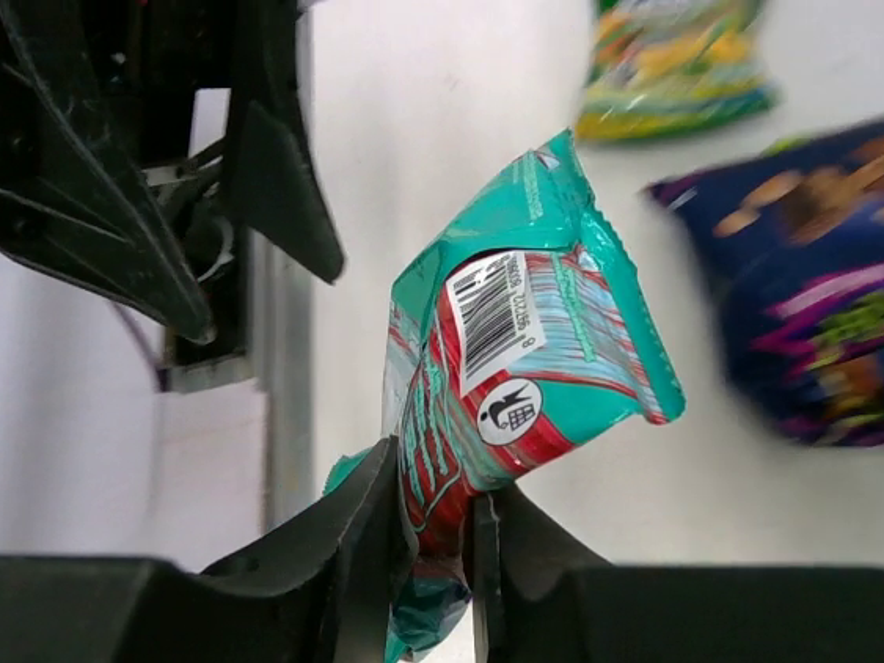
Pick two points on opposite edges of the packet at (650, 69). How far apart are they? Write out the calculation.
Actual size ≈ 11.7 cm
Opposite edges: (591, 69), (760, 69)
Apparent size = 760 - 591 = 169 px
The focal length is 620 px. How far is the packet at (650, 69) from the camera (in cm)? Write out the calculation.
Depth = focal length · actual size / apparent size = 620 · 11.7 / 169 = 42.9 cm
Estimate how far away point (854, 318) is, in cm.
32.2
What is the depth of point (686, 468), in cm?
37.7
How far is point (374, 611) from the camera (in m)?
0.09
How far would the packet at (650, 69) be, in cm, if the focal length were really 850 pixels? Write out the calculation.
Depth = focal length · actual size / apparent size = 850 · 11.7 / 169 = 58.8 cm
